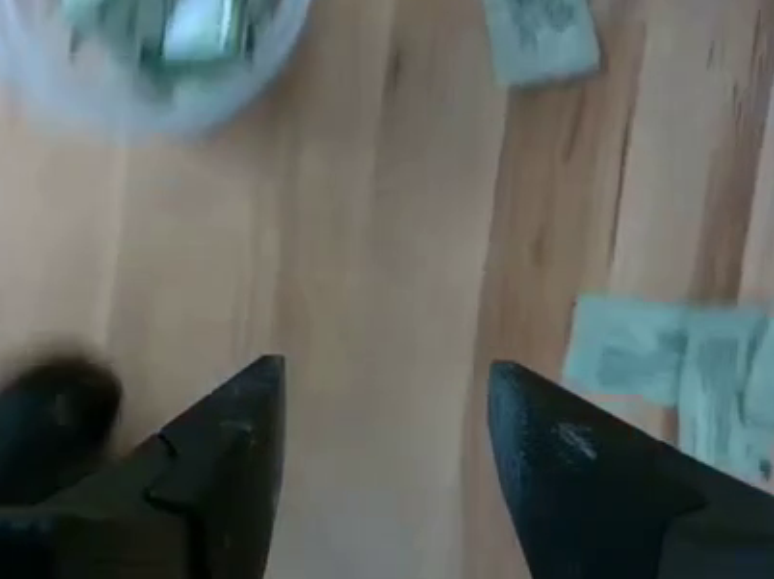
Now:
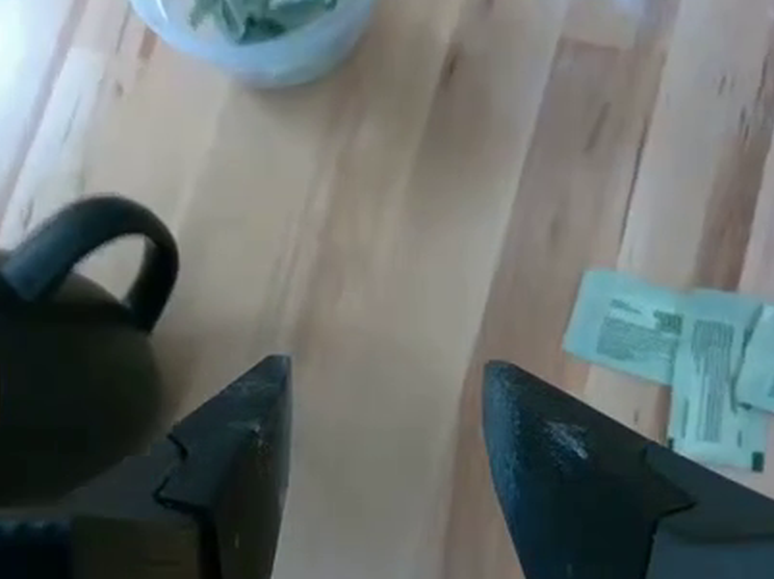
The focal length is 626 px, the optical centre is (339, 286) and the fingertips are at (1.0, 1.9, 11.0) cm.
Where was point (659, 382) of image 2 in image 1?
[665, 403]
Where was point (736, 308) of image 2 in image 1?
[739, 319]
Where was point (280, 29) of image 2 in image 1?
[185, 72]
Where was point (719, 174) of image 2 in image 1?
[713, 163]
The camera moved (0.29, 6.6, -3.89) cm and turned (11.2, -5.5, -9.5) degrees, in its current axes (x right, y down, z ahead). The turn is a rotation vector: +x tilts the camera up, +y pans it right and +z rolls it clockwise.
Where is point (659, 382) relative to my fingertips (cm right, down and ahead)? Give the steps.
Match in image 1: (665, 403)
Lens distortion: small
With the camera's turn undone = (665, 403) rotated by (-11.2, 5.5, 9.5) degrees = (734, 613)
Shift in y = 613 - 382 = 231 px
Pixels from centre = 613 - 286 = 327 px
Depth = (focal length * move down - pixels from centre * move ahead) / shift = (626 * 6.6 - 327 * (-3.89)) / 231 = (4131.6 - (-1272.03)) / 231 = 5403.63 / 231 = 23.4 cm
Right of the camera = (x - centre x) * depth / focal length = (659 - 339) * 23.4 / 626 = 12.0 cm
Down from the camera = (y - centre y) * depth / focal length = (382 - 286) * 23.4 / 626 = 3.6 cm
Offset = (right, down, depth) - fingertips = (12.0, 3.6, 23.4) - (1.0, 1.9, 11.0) = (11.0, 1.7, 12.4) cm
Would the fingertips close on that exact spot? no
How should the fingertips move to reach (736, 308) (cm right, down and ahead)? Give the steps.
Match in image 1: (739, 319)
Lens distortion: small
With the camera's turn undone = (739, 319) rotated by (-11.2, 5.5, 9.5) degrees = (826, 531)
Shift in y = 531 - 308 = 223 px
Pixels from centre = 531 - 286 = 245 px
Depth = (focal length * move down - pixels from centre * move ahead) / shift = (626 * 6.6 - 245 * (-3.89)) / 223 = (4131.6 - (-953.05)) / 223 = 5084.65 / 223 = 22.8 cm
Right of the camera = (x - centre x) * depth / focal length = (736 - 339) * 22.8 / 626 = 14.5 cm
Down from the camera = (y - centre y) * depth / focal length = (308 - 286) * 22.8 / 626 = 0.8 cm
Offset = (right, down, depth) - fingertips = (14.5, 0.8, 22.8) - (1.0, 1.9, 11.0) = (13.5, -1.1, 11.8) cm
Would the fingertips close on that exact spot? no
